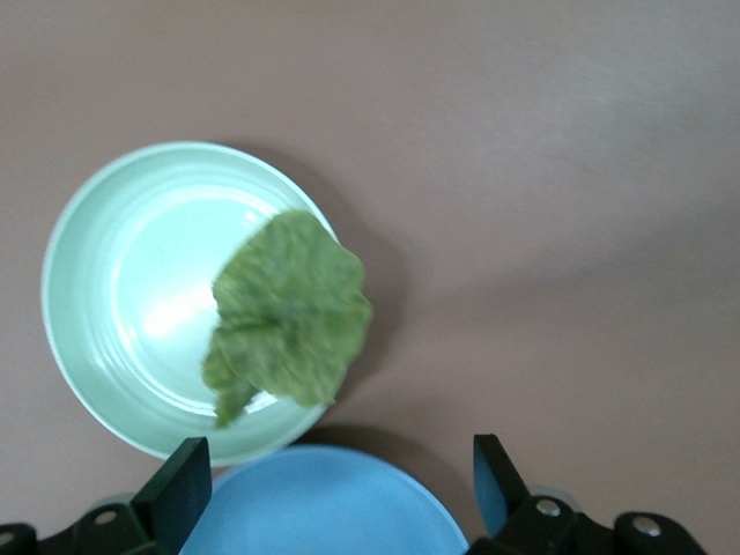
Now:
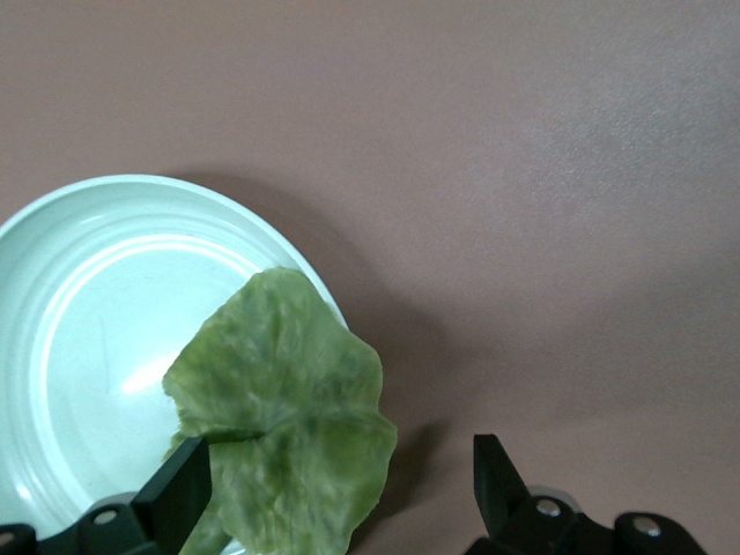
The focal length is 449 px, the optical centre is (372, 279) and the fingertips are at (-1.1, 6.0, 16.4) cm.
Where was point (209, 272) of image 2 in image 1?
[240, 213]
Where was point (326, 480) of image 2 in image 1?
[326, 342]
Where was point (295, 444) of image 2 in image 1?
[302, 326]
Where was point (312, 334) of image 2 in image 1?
[315, 253]
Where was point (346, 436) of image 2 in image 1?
[338, 316]
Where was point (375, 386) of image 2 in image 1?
[358, 281]
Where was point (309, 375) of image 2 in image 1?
[312, 280]
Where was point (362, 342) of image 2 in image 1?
[350, 254]
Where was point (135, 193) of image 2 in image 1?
[190, 157]
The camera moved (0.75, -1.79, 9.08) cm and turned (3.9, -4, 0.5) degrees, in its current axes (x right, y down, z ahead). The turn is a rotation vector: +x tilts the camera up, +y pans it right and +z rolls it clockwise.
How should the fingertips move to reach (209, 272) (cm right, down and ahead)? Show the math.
Match in image 1: (240, 213)
Lens distortion: small
With the camera's turn undone = (240, 213) rotated by (-3.9, 4, -0.5) degrees = (274, 246)
Shift in x = 274 − 209 = 65 px
Pixels from centre = 274 − 372 = -98 px
Depth = (focal length × move right − pixels from centre × move ahead) ÷ shift = (449 × 0.75 − (-98) × 9.08) ÷ 65 = (336.75 − (-889.84)) ÷ 65 = 1226.59 ÷ 65 = 18.9 cm
Right of the camera = (x − centre x) × depth ÷ focal length = (209 − 372) × 18.9 ÷ 449 = -6.9 cm
Down from the camera = (y − centre y) × depth ÷ focal length = (272 − 279) × 18.9 ÷ 449 = -0.3 cm
From the fingertips = (right, down, depth) − fingertips = (-6.9, -0.3, 18.9) − (-1.1, 6.0, 16.4) = (-5.8, -6.3, 2.5) cm
Between the fingers? no
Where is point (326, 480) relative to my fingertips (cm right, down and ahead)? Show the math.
Match in image 1: (326, 342)
Lens distortion: small
With the camera's turn undone = (326, 342) rotated by (-3.9, 4, -0.5) degrees = (358, 373)
Shift in y = 373 − 480 = -107 px
Pixels from centre = 373 − 279 = 94 px
Depth = (focal length × move down − pixels from centre × move ahead) ÷ shift = (449 × (-1.79) − 94 × 9.08) ÷ (-107) = (-803.71 − 853.52) ÷ (-107) = -1657.23 ÷ (-107) = 15.5 cm
Right of the camera = (x − centre x) × depth ÷ focal length = (326 − 372) × 15.5 ÷ 449 = -1.6 cm
Down from the camera = (y − centre y) × depth ÷ focal length = (480 − 279) × 15.5 ÷ 449 = 6.9 cm
From the fingertips = (right, down, depth) − fingertips = (-1.6, 6.9, 15.5) − (-1.1, 6.0, 16.4) = (-0.5, 0.9, -0.9) cm
Between the fingers? yes
